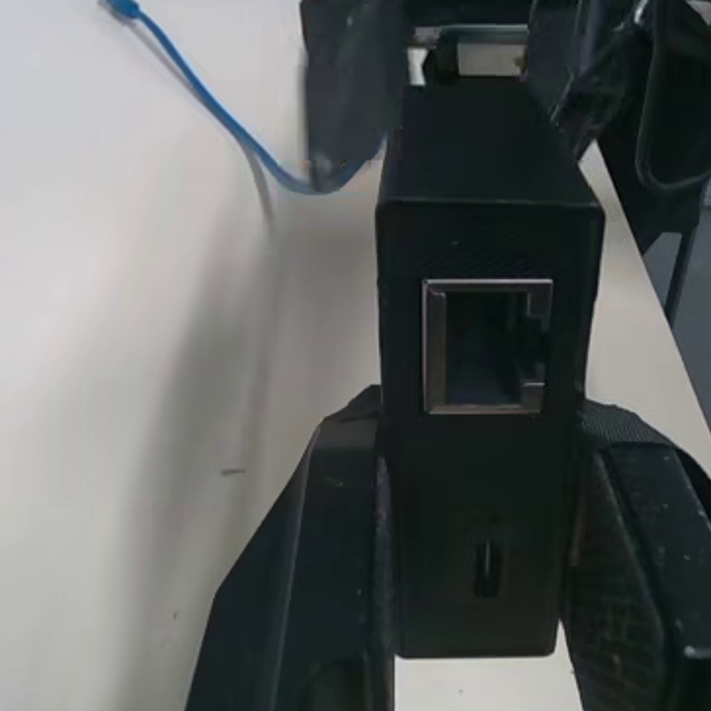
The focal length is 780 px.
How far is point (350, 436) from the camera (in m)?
0.082
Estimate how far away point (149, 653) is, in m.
0.168
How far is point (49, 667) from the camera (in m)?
0.161
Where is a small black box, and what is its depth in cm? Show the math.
Position in the image: (487, 209)
Opposite edges: (383, 368), (585, 368)
Apparent span = 585 - 383 = 202 px
Actual span ~ 2.0 cm
Depth = focal length * actual span / apparent span = 780 * 2.0 / 202 = 7.7 cm
